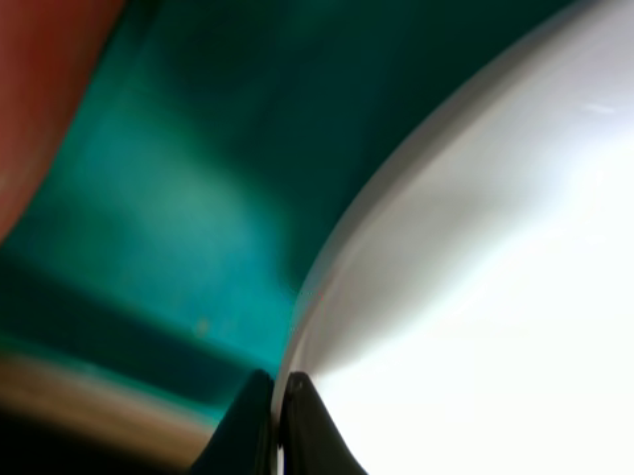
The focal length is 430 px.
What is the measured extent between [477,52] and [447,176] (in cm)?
2.7

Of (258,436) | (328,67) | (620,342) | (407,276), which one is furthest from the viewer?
(620,342)

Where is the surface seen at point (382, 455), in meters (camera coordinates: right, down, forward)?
(0.021, 0.071, 0.141)

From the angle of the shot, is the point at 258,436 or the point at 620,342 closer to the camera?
the point at 258,436

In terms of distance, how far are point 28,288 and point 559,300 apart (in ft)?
0.475

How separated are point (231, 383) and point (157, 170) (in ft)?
0.255

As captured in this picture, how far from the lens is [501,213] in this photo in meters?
0.109

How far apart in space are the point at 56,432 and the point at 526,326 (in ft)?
0.534

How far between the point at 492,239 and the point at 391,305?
0.030 m

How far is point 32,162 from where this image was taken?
66mm

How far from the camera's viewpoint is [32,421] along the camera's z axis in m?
0.143

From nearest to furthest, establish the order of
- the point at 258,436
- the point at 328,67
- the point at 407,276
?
the point at 258,436 < the point at 328,67 < the point at 407,276

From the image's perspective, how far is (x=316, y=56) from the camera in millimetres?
82

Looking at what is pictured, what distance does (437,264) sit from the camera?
11.3 cm

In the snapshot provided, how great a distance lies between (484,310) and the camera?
0.124m

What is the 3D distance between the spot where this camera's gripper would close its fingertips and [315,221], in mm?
41

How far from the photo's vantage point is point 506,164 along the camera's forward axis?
10.3cm

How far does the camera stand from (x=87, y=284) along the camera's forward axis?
0.348 ft

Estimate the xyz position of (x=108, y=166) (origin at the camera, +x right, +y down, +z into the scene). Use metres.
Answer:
(-0.044, -0.015, 0.087)

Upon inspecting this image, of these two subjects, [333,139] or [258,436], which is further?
[333,139]

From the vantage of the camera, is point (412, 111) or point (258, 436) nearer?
point (258, 436)

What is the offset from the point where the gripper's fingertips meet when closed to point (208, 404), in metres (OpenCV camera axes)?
(-0.027, 0.023, 0.049)

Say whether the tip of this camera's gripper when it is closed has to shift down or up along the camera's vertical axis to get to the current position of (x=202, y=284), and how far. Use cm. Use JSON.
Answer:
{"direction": "up", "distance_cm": 2.2}

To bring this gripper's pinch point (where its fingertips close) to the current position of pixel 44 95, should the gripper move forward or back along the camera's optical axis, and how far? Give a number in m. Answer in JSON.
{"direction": "back", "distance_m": 0.034}

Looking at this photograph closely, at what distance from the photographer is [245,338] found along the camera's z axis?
0.124 meters

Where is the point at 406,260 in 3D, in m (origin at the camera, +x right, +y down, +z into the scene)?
(0.022, 0.006, 0.111)

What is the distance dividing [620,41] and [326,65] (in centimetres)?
5.8
